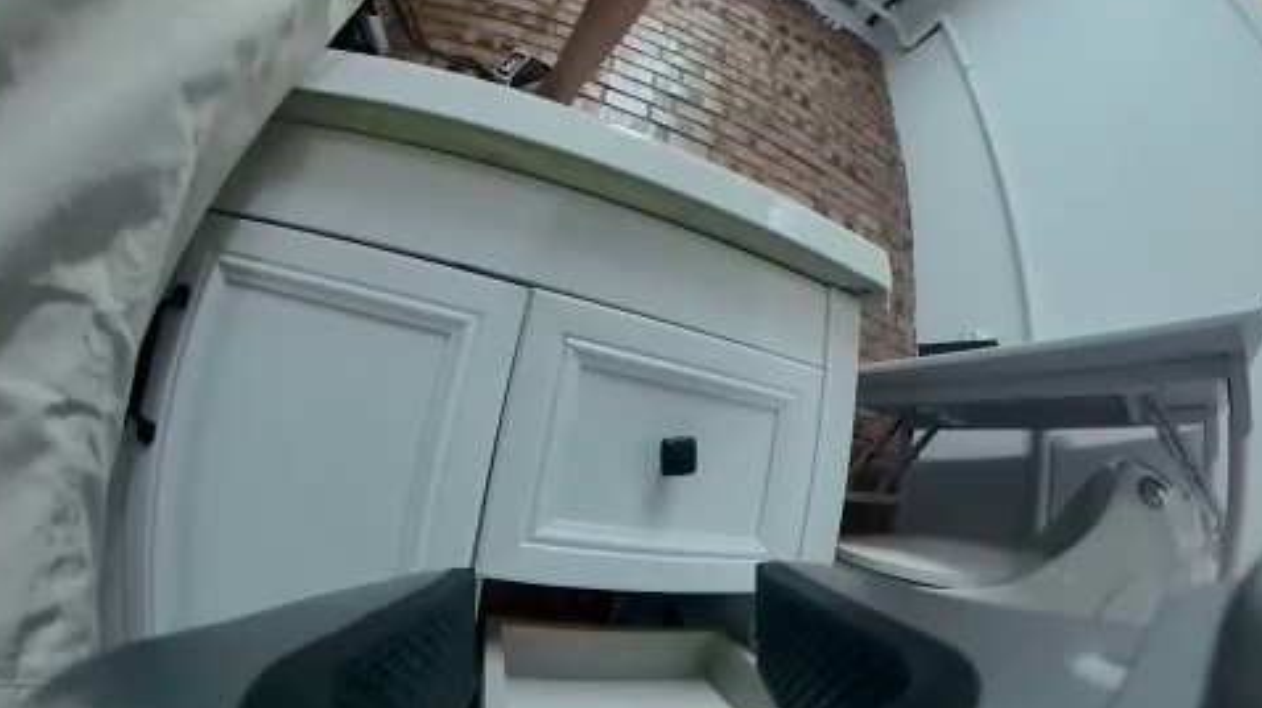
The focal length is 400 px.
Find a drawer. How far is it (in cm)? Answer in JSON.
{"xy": [584, 505], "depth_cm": 29.6}
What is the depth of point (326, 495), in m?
0.24
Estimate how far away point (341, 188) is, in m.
0.27
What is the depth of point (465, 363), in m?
0.28
